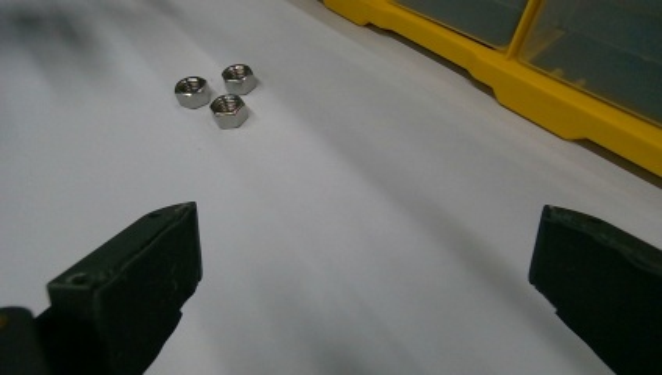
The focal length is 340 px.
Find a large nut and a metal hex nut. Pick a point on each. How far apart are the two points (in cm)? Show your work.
Large nut: at (191, 88), depth: about 23.8 cm
Metal hex nut: at (238, 74), depth: about 24.8 cm
Offset across the image: about 3.3 cm
Depth offset = 24.8 - 23.8 = 1.0 cm
Straight-line distance = sqrt(offset across the image^2 + depth offset^2) = sqrt(3.3^2 + 1.0^2) = 3.4 cm
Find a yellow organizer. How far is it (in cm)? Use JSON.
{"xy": [564, 55], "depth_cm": 20.2}
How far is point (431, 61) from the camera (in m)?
0.265
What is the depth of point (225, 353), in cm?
14.0
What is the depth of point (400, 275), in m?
0.159
